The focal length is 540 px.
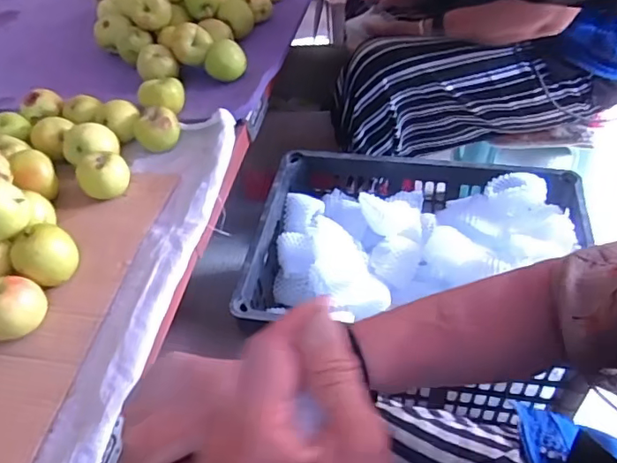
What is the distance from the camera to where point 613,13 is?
2.648ft

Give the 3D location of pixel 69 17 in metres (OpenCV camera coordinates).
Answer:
(-0.460, -0.412, 1.053)

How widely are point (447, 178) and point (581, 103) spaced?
27.0cm

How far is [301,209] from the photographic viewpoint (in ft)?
2.93

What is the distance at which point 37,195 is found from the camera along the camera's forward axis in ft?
2.08

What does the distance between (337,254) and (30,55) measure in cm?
65.7

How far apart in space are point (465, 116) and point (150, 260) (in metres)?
0.60

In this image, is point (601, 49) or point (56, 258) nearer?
point (56, 258)

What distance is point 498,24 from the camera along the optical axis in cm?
83.6

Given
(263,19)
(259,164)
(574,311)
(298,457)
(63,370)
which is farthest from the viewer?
(259,164)

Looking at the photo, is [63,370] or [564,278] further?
[63,370]

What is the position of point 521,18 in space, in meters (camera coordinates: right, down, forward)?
(0.323, -0.324, 0.813)

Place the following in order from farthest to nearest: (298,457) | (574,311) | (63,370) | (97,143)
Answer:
(97,143) > (63,370) > (574,311) > (298,457)

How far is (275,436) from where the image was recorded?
0.21 meters

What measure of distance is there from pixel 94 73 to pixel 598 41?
82.4 cm

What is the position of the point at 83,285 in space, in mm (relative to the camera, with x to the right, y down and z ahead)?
(-244, 59, 592)

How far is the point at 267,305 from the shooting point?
85.5 cm

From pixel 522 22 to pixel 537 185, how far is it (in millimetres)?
250

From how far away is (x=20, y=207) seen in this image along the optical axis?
571 millimetres

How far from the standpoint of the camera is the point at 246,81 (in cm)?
83.0

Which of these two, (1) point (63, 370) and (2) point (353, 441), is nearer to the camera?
(2) point (353, 441)

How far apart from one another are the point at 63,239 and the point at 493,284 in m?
0.45

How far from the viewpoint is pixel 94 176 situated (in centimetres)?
67.1
